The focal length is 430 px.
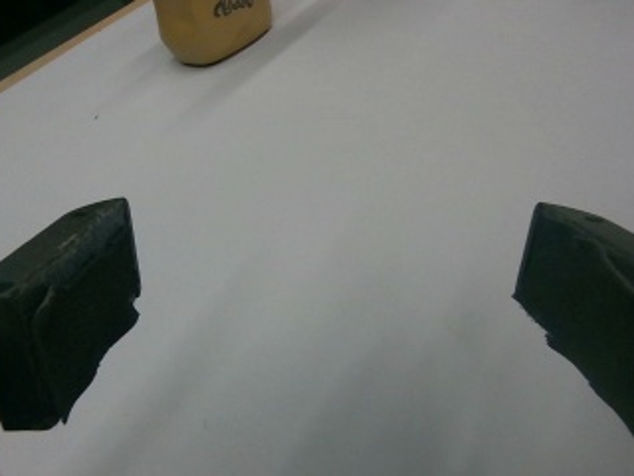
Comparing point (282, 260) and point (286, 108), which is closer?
point (282, 260)

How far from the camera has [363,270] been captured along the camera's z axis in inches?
6.37

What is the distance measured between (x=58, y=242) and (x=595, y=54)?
10.34 inches

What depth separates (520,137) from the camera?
19.6 cm

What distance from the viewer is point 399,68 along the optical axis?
0.834 ft

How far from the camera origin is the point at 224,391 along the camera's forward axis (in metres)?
0.139

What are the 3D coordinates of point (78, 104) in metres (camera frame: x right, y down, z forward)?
(-0.179, -0.100, 0.310)

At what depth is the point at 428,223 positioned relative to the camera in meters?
0.172

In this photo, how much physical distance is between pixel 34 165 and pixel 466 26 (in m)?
0.287

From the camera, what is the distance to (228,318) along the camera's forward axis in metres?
0.158

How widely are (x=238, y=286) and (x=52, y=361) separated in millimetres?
102

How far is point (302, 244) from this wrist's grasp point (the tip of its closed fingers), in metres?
0.064

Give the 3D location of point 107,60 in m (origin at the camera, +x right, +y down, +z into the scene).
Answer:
(-0.179, -0.152, 0.355)

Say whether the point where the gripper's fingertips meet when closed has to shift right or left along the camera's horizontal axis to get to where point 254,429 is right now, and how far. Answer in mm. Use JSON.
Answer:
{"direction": "left", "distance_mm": 24}

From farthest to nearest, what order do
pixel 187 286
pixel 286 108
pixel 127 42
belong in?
pixel 127 42, pixel 286 108, pixel 187 286

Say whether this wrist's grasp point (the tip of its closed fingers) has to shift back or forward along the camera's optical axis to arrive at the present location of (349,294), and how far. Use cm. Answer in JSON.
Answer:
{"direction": "forward", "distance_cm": 4.3}

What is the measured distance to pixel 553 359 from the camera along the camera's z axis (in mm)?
128

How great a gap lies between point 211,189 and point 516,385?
15.5cm

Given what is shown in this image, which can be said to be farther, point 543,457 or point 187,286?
point 187,286

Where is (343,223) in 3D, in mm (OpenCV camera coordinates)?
(11, -6, 180)

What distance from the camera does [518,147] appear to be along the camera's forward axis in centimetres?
19.2

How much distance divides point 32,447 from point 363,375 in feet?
0.368

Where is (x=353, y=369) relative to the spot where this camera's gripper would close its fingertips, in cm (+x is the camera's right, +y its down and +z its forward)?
(0.7, 3.5, 2.4)

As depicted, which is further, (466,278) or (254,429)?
(466,278)

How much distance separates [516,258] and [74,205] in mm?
215

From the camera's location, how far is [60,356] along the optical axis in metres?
0.068

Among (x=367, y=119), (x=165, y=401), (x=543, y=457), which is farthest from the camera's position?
(x=367, y=119)
